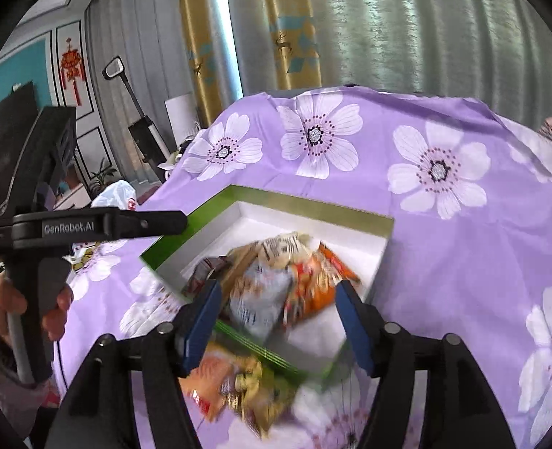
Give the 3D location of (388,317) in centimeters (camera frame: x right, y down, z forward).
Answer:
(12.5, 10.3, 20.8)

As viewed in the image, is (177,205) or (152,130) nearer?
(177,205)

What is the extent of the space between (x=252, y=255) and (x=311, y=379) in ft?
0.548

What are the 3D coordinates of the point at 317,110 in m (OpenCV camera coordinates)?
(0.098, -0.276, 0.479)

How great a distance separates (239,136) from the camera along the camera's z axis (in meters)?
0.614

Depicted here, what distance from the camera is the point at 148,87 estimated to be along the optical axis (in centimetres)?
116.9

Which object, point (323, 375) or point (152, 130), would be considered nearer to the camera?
point (323, 375)

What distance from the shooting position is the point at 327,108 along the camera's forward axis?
46.7 centimetres

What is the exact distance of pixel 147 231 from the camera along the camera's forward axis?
0.436ft

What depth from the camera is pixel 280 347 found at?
20.5 centimetres

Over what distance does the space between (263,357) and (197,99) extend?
1322mm

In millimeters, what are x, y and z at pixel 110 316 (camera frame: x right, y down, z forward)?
(-262, 143, 256)

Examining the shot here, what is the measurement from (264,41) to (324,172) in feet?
2.582

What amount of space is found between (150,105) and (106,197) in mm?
991

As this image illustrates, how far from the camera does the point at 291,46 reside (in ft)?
2.340

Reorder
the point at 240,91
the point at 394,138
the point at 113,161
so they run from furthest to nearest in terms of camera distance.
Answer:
the point at 113,161 > the point at 240,91 > the point at 394,138

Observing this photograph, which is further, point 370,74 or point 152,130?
point 152,130

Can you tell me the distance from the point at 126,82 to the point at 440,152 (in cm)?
153.3

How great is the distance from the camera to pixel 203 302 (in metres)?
0.091

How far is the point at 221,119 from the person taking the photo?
2.136ft

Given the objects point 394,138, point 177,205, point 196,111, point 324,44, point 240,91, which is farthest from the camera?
point 196,111

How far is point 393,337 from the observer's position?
0.065m

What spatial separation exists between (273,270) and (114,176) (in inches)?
97.67
